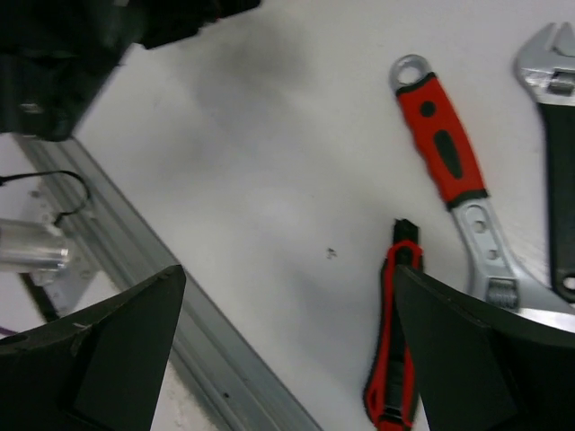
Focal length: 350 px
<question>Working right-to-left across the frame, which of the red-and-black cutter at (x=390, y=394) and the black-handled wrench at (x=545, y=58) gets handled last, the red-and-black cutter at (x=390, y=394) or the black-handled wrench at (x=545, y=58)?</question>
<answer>the red-and-black cutter</answer>
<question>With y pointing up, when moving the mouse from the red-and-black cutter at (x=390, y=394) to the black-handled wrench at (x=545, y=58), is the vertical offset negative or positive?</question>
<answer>positive</answer>
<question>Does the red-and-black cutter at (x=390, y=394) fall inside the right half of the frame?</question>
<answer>yes</answer>
